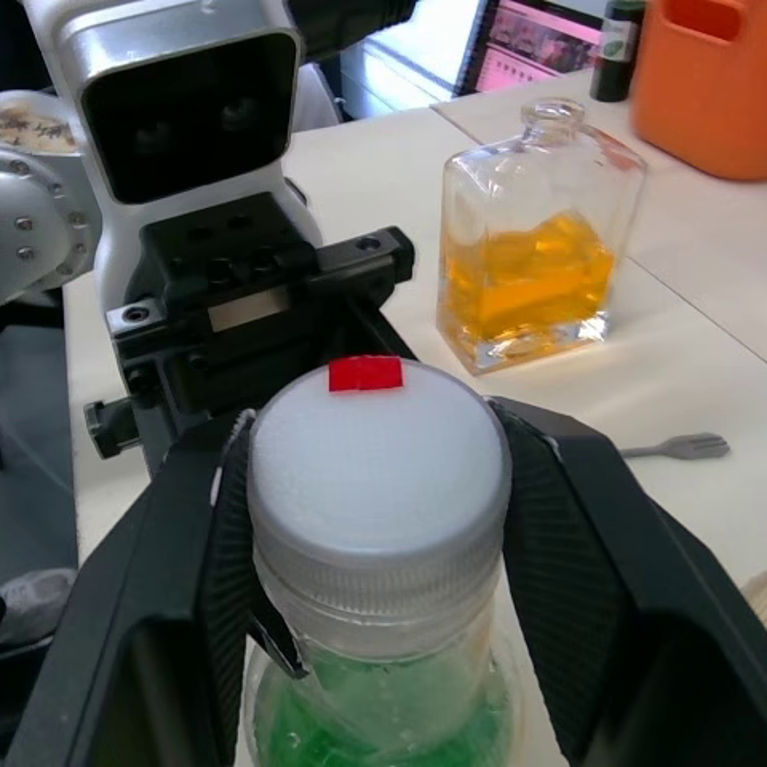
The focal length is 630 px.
Compute the norm of the vector from the white cap at x=379, y=491 to the liquid at x=524, y=291. No need to be exact. 30 centimeters.
Could you check which is nearer to the camera, the liquid at x=524, y=291 or the white cap at x=379, y=491? The white cap.
Compared to 4.3 centimeters, is the liquid at x=524, y=291 wider? Yes.
